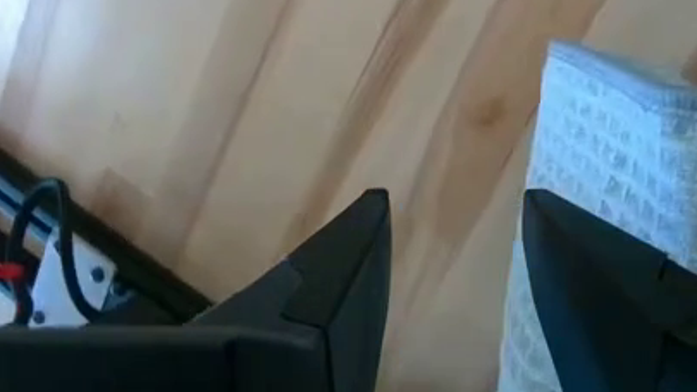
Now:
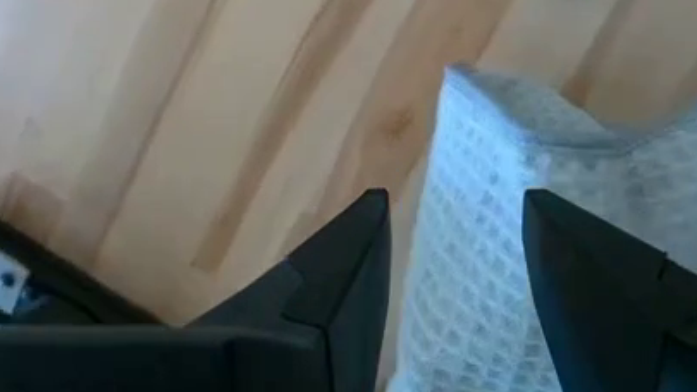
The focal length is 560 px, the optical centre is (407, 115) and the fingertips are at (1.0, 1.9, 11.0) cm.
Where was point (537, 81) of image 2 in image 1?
[653, 60]
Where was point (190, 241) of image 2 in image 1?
[271, 239]
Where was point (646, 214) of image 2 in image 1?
out of view
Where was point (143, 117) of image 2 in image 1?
[225, 111]
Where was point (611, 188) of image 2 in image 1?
out of view
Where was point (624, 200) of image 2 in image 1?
out of view
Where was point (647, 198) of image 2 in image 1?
out of view
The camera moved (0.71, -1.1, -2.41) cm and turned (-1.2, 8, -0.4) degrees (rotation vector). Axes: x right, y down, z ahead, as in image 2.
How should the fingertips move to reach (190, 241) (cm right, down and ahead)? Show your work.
In image 1: (271, 239)
Lens distortion: small
Corrected for the turn = (271, 239) rotated by (1.2, -8, 0.4) degrees = (185, 231)
Parallax in y = 231 - 241 = -10 px
Pixels from centre = 231 - 115 = 116 px
Depth = (focal length * move down - pixels from centre * move ahead) / parallax = (560 * (-1.1) - 116 * (-2.41)) / (-10) = (-616 - (-279.56)) / (-10) = -336.44 / (-10) = 33.6 cm
Right of the camera: about -13.2 cm
Down from the camera: about 7.6 cm
Offset = (right, down, depth) - fingertips = (-13.2, 7.6, 33.6) - (1.0, 1.9, 11.0) = (-14.2, 5.7, 22.6) cm
Between the fingers? no
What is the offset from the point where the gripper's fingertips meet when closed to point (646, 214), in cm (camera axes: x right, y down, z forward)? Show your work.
In image 1: out of view, so can't triangulate
Estimated depth: about 15.3 cm
Right of the camera = (x - centre x) * depth / focal length = (646 - 407) * 15.3 / 560 = 6.5 cm
Down from the camera = (y - centre y) * depth / focal length = (214 - 115) * 15.3 / 560 = 2.7 cm
Offset = (right, down, depth) - fingertips = (6.5, 2.7, 15.3) - (1.0, 1.9, 11.0) = (5.5, 0.8, 4.3) cm
Between the fingers? no
